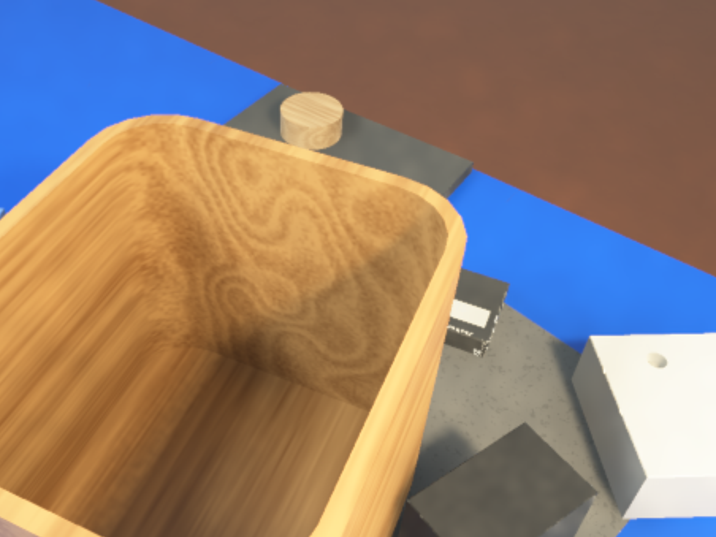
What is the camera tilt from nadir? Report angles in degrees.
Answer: 45 degrees.
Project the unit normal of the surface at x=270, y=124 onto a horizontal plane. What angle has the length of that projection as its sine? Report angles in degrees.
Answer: 0 degrees.
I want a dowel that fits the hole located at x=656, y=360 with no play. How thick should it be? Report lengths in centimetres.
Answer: 1.0 cm.
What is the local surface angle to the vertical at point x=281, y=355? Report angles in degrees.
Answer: 0 degrees.
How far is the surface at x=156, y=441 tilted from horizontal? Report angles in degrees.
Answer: 0 degrees.
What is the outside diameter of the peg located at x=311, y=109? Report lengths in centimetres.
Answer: 4.5 cm.
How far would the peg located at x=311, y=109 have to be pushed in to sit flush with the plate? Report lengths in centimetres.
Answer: 1.9 cm.
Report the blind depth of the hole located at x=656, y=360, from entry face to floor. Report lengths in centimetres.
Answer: 0.7 cm.
